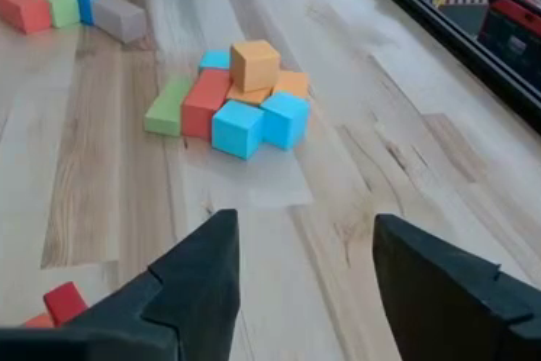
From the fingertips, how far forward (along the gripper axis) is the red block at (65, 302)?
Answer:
8.5 centimetres
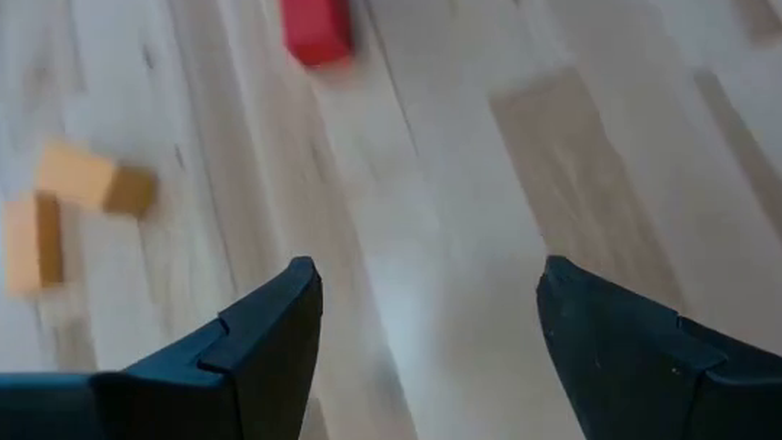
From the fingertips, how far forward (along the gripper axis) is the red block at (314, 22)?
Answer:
16.2 centimetres
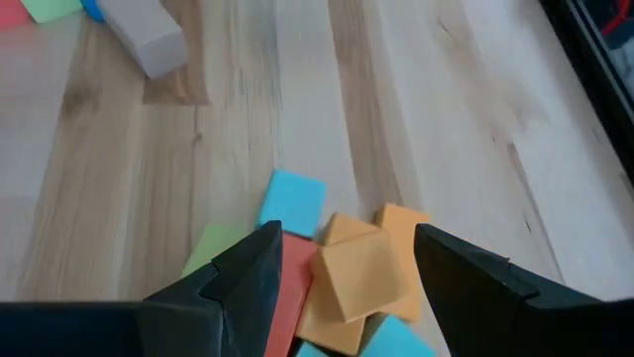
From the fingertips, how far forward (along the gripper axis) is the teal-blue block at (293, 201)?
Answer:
5.1 centimetres
